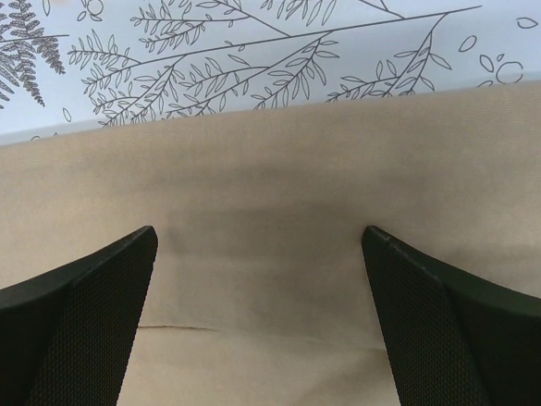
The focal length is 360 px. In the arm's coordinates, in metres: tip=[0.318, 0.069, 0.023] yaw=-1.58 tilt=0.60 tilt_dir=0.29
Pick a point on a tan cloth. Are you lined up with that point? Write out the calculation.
Tan cloth: pixel (258, 200)
Going straight down, the gripper lands at: (264, 223)
Error right in the picture ≈ -0.002 m
Error up in the picture ≈ 0.010 m
Picture right, in the arm's axes = (cos(yaw), sin(yaw)) = (cos(-1.58), sin(-1.58)) = (-0.009, -1.000)
Picture up, in the arm's axes = (-sin(yaw), cos(yaw)) = (1.000, -0.009)
Move = error right × picture right + error up × picture up = -0.002 × (-0.009, -1.000) + 0.010 × (1.000, -0.009) = (0.010, 0.002) m
Target = tip + move = (0.318, 0.069) + (0.010, 0.002) = (0.328, 0.071) m
Length of the move = √(0.010² + 0.002²) = 0.010 m
Lined up (within 0.02 m)? 0.010 < 0.02, so yes
